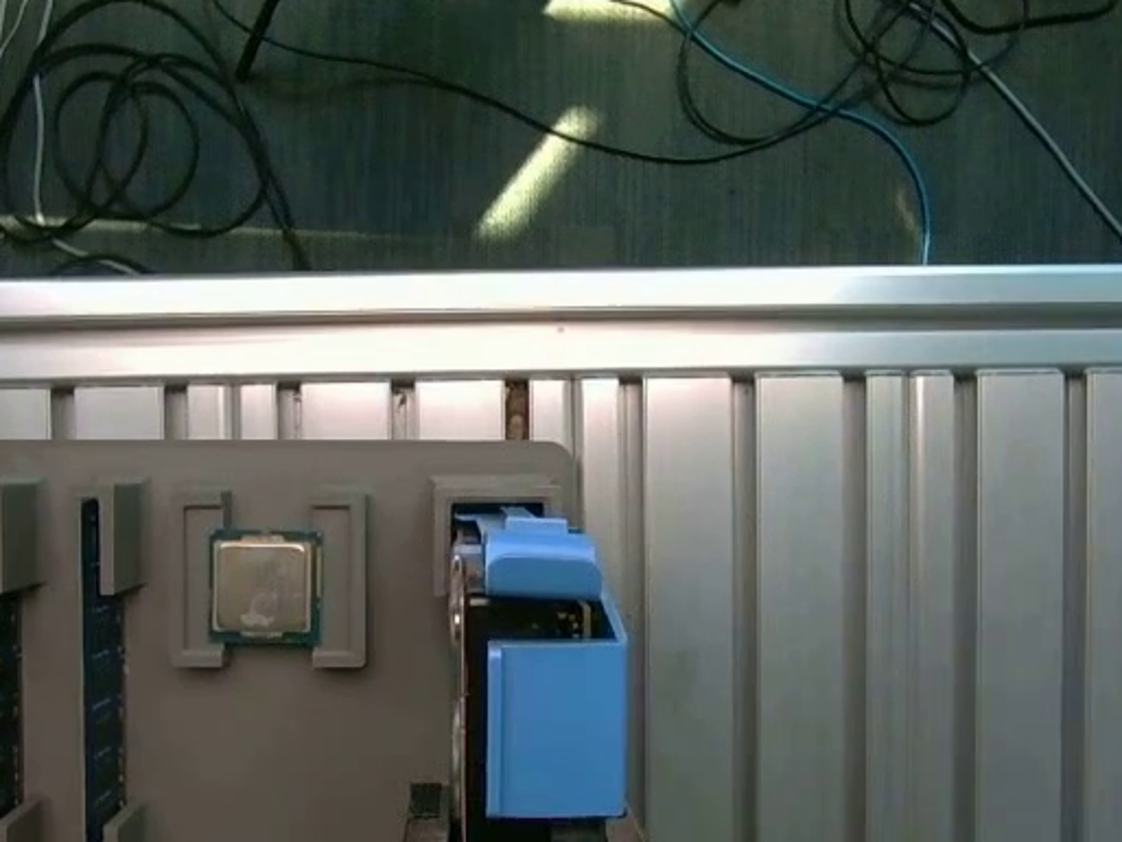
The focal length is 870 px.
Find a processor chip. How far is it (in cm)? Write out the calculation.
Location: (265, 574)
Edge pixels: (263, 641), (266, 532)
Size in the image = √((266 − 263)² + (641 − 532)²) = 109 px
Real size ≈ 3.6 cm
Distance = focal length × real size ÷ size in the image = 870 × 3.6 ÷ 109 = 28.7 cm
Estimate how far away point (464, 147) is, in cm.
112.3
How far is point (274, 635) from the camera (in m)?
0.28
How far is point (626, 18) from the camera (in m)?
1.12
